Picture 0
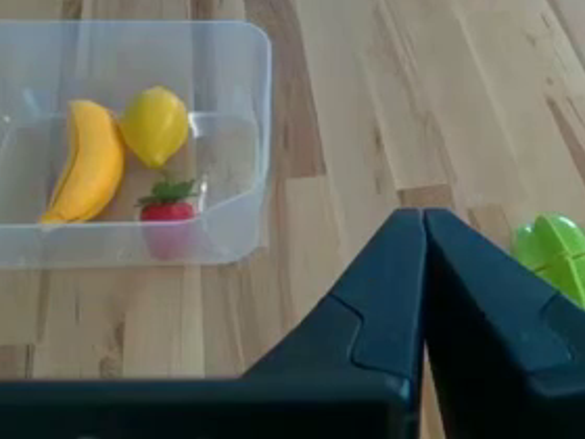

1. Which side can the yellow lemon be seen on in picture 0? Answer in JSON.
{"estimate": "left"}
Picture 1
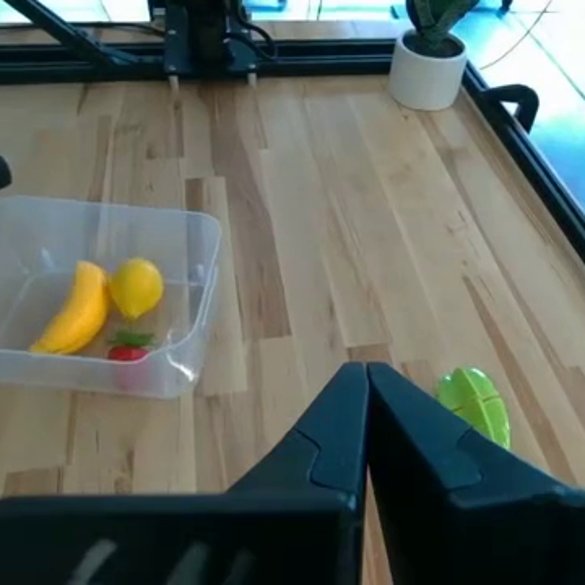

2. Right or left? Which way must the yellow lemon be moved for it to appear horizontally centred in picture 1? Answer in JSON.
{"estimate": "right"}
